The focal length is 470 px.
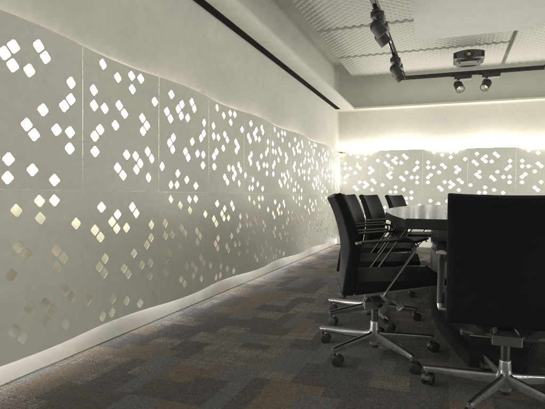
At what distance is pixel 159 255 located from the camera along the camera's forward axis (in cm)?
271

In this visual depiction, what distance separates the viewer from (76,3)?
217 cm

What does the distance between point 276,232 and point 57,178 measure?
269cm

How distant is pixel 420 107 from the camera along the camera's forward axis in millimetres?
6786

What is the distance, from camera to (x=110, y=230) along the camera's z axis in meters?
2.30

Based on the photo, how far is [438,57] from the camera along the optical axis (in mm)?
5938

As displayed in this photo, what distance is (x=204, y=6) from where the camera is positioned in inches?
127

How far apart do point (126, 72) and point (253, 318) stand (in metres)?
1.56

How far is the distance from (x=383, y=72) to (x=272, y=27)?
2666 mm

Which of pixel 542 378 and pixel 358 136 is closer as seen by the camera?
pixel 542 378

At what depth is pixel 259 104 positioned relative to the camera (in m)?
4.26

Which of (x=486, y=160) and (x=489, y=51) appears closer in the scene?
(x=489, y=51)

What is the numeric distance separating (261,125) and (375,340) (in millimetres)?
2357

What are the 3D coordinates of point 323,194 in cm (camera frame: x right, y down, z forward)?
(68, -13, 630)

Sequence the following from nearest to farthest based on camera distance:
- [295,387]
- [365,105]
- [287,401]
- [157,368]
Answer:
[287,401]
[295,387]
[157,368]
[365,105]

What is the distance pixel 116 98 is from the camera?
236 centimetres

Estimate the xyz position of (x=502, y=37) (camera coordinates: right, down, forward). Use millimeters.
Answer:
(2519, -1832, 5165)

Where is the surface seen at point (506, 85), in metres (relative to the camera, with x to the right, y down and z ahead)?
(3.20, -1.63, 6.46)

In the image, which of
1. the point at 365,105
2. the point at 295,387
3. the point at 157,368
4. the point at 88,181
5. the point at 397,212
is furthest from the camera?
the point at 365,105

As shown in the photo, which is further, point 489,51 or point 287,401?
point 489,51

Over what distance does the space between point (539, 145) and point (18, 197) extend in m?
6.46

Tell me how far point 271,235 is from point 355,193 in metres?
2.94

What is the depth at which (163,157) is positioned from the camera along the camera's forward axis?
8.99 feet
